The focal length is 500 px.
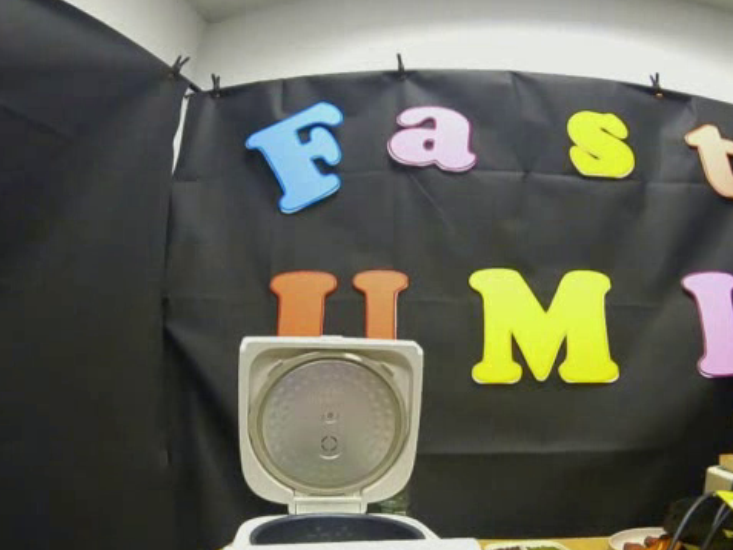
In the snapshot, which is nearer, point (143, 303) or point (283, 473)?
point (283, 473)

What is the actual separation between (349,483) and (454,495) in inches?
17.70

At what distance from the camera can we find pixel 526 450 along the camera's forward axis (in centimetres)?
91.2

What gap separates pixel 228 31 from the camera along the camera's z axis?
1984mm

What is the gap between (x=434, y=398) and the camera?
3.163 feet

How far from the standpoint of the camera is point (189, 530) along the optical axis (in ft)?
2.951

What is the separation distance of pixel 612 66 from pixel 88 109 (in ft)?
4.886

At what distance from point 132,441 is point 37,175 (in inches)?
25.92

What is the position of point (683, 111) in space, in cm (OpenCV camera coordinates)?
(92.2, -62.1, 116.8)

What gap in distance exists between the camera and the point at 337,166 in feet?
3.854

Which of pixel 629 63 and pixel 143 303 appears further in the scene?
pixel 629 63

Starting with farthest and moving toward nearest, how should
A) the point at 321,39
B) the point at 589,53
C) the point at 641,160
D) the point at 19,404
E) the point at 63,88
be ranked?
the point at 321,39, the point at 589,53, the point at 641,160, the point at 63,88, the point at 19,404

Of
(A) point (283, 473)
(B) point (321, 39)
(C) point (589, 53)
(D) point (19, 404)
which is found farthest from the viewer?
(B) point (321, 39)

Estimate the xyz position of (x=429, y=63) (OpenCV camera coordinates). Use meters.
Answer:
(0.185, -0.716, 1.314)

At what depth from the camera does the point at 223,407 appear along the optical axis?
3.232 feet

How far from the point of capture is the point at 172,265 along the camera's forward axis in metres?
1.100

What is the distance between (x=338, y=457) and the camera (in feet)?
1.825

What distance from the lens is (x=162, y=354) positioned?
1.018 m

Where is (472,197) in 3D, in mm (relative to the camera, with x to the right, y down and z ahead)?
(245, -214, 1124)

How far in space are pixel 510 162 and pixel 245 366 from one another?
2.968ft

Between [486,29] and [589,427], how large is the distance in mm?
1716

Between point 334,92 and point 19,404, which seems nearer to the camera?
point 19,404

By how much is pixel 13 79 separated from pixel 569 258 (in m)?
1.284
